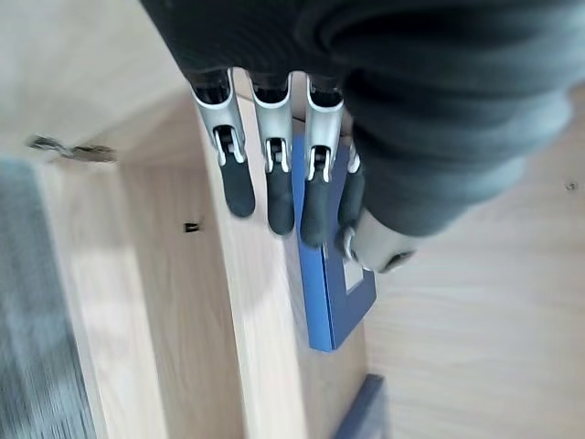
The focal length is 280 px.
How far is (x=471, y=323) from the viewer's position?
1.665 feet

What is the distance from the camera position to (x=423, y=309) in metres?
0.55

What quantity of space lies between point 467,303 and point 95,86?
0.60m

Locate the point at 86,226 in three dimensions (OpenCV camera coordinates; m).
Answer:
(-0.384, -0.017, 0.518)

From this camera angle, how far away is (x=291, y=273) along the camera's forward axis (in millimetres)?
352

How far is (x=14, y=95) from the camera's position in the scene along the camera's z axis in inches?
11.05

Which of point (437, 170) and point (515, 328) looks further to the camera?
point (515, 328)

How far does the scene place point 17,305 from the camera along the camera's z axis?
483 mm

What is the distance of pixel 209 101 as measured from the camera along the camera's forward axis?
110 mm

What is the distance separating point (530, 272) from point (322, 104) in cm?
51.6

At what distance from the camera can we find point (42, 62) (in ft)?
0.77

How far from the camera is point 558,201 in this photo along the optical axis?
43.8 centimetres

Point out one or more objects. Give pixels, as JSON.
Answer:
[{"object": "blue folder", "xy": [333, 301]}]

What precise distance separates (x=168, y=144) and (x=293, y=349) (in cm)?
31.6

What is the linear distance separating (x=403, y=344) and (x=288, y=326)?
33.7 centimetres

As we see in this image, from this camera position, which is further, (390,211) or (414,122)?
(390,211)

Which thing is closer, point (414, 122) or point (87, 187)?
point (414, 122)

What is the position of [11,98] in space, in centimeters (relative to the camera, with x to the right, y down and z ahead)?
(-29.0, -13.9, 28.4)
